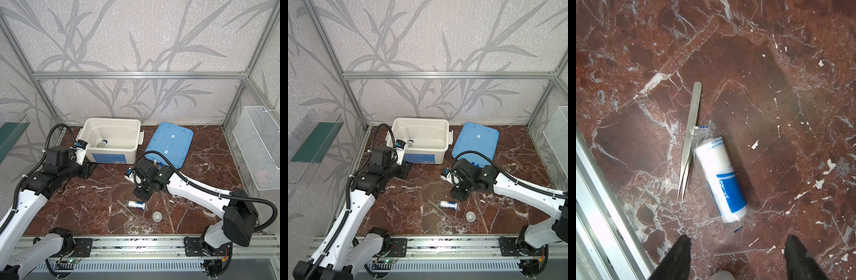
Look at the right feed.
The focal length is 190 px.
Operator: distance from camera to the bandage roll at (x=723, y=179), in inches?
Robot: approx. 7.6 inches
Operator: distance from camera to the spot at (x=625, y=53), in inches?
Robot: approx. 9.6 inches
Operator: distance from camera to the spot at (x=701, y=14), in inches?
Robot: approx. 8.8 inches
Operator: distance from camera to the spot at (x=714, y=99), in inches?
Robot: approx. 8.8 inches
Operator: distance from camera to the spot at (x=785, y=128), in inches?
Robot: approx. 8.2 inches
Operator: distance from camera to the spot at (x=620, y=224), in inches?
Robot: approx. 9.9 inches
